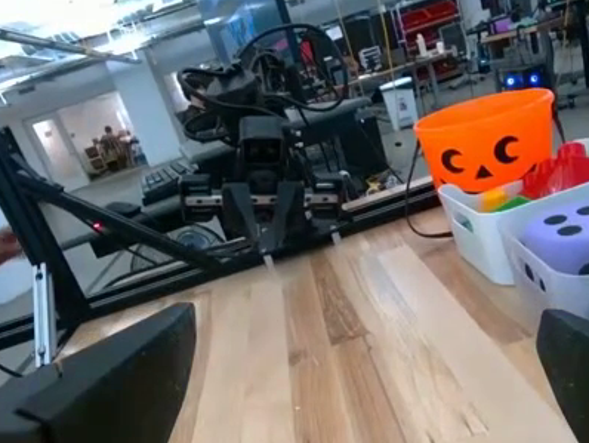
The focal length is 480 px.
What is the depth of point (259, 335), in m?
0.53
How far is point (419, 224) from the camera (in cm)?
69.6
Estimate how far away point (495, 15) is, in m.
4.55
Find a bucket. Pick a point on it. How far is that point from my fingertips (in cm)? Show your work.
Where the fingertips would meet: pixel (372, 325), depth ~ 10.9 cm
Bucket: pixel (483, 137), depth ~ 57.1 cm
Ahead = object depth - fingertip depth = 57.1 - 10.9 = 46.2 cm
Right of the fingertips ~ 17.7 cm
Down from the fingertips ~ -14.5 cm
Straight-line distance = sqrt(ahead**2 + right**2 + down**2) = sqrt(46.2**2 + 17.7**2 + (-14.5)**2) = 51.6 cm
